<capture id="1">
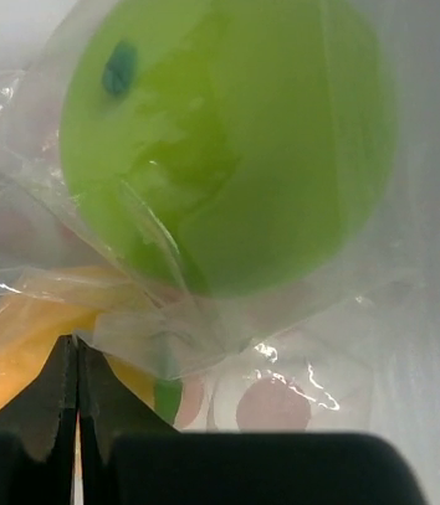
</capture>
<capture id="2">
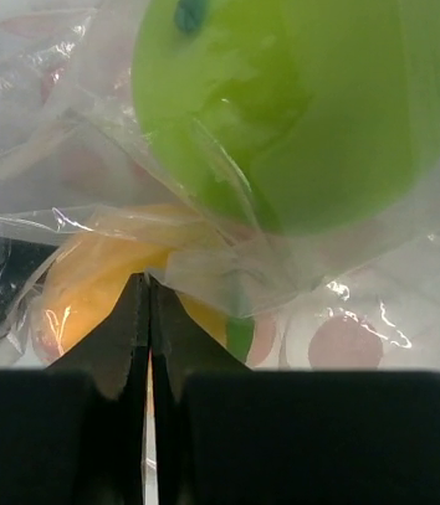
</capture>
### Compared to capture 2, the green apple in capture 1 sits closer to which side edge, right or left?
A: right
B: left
B

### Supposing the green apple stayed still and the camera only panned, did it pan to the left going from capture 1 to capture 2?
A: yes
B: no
A

